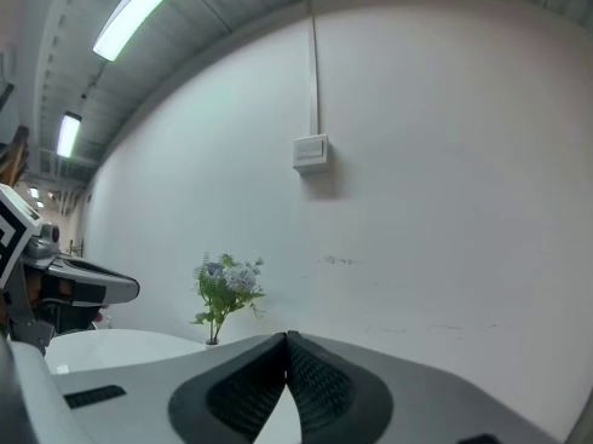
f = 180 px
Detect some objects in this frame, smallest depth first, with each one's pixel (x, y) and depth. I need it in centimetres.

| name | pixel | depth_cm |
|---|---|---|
| green potted plant | [226, 286] | 35.7 |
| white wall switch box | [311, 154] | 41.0 |

